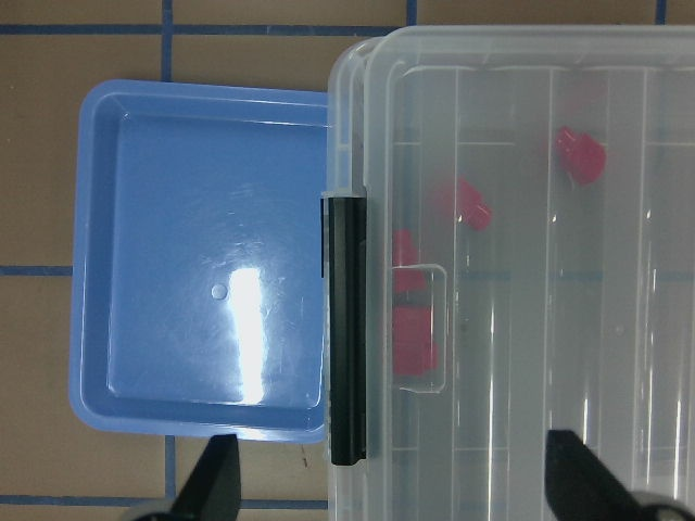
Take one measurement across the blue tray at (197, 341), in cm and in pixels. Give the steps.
Physical span ≈ 33.0 cm
Opposite edges: (195, 434), (207, 85)
Span in pixels = √((207 - 195)² + (434 - 85)²) = 349 px
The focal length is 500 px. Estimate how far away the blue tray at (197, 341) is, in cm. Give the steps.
Distance = focal length × physical span / span in pixels = 500 × 33.0 / 349 = 47.3 cm
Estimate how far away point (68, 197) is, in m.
0.50
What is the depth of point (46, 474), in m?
0.52
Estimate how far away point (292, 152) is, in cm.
49.6
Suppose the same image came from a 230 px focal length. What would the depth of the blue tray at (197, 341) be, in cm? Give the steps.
Distance = focal length × physical span / span in pixels = 230 × 33.0 / 349 = 21.7 cm
